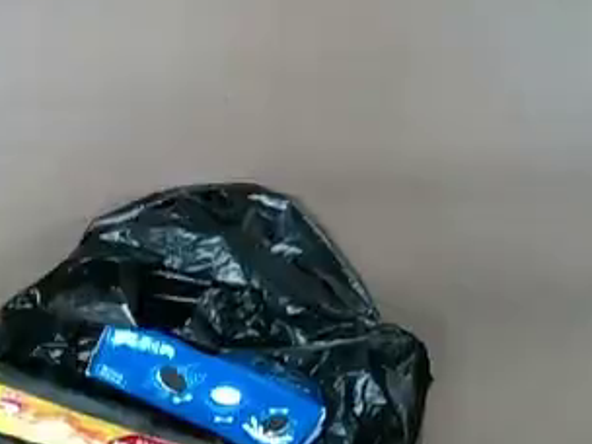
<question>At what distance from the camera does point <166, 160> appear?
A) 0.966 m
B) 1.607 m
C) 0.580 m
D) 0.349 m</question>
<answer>C</answer>
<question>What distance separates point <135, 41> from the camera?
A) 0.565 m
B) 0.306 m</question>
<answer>A</answer>
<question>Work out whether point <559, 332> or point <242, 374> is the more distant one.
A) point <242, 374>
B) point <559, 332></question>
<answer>B</answer>
